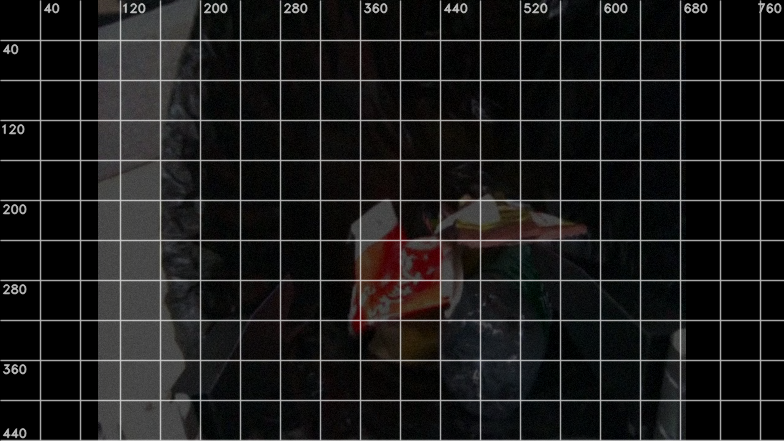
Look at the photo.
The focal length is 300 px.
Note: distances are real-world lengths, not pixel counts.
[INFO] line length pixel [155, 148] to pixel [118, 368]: 12.5 inches
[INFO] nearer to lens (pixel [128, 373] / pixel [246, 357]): Pixel [246, 357]
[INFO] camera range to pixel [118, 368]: 15.2 inches
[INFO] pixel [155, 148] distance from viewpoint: 22.3 inches
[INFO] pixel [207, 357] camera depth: 3.5 inches
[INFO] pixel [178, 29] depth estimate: 19.7 inches
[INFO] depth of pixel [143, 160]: 22.4 inches
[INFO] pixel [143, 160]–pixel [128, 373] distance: 12.9 inches
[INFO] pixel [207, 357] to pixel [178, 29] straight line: 22.6 inches
